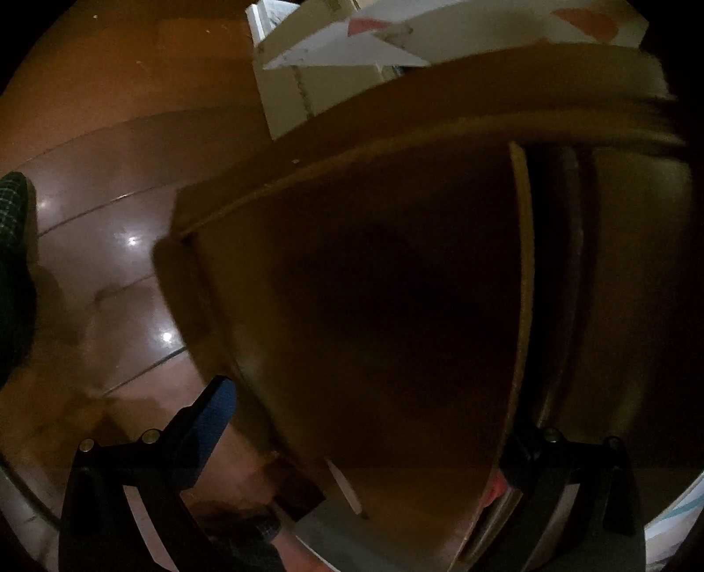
Prompt: does the spot at pixel 164,381 sit further than 20 centimetres away from the lens
A: Yes
B: No
Response: B

Prompt: does the spot at pixel 137,350 sit further than 3.8 centimetres away from the lens
A: Yes
B: No
Response: A

Prompt: does the spot at pixel 133,343 sit further than 4.3 centimetres away from the lens
A: Yes
B: No
Response: A

Prompt: does the spot at pixel 534,458 sit further than 2.4 centimetres away from the lens
A: Yes
B: No
Response: A

